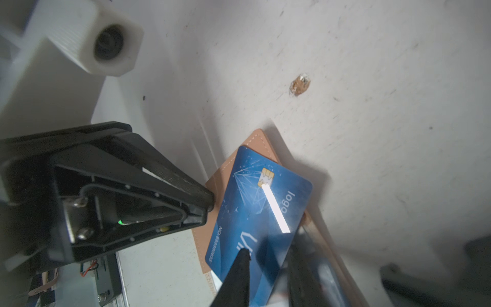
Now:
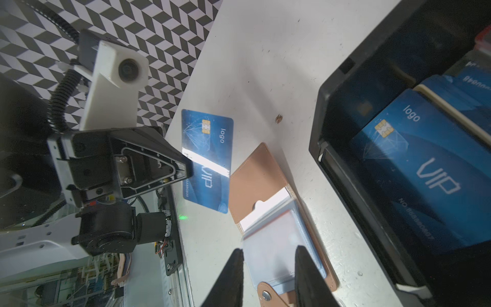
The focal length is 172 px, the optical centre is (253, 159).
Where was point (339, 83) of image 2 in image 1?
moved
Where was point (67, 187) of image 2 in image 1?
moved
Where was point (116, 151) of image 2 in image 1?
moved
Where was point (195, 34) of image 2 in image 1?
out of view
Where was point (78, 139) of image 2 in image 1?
moved
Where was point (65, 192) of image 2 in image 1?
out of view
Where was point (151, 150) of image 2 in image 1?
moved
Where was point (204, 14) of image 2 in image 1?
out of view
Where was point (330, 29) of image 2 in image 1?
out of view
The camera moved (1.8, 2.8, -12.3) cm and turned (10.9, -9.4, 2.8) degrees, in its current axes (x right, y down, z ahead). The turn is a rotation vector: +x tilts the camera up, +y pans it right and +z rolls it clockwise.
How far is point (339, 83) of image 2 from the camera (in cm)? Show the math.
In image 1: it moved, so can't triangulate
Depth ≈ 9.3 cm
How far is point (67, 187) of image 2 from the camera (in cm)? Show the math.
In image 1: it moved, so can't triangulate
Depth ≈ 16.2 cm
